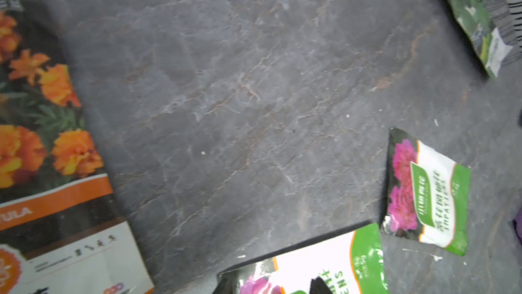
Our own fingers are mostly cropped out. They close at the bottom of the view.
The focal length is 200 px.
[request] Is the green-white packet at pixel [427, 179] right of the gripper or left of it?
[reply] Right.
[request] how far left or right do the fingers have to go to be in line with the orange-flower packet at pixel [68, 275]
[reply] Left by 10.2 cm.
[request] how much further does the gripper need to advance to be level with the green-white packet at pixel [427, 179]
[reply] 13.1 cm.
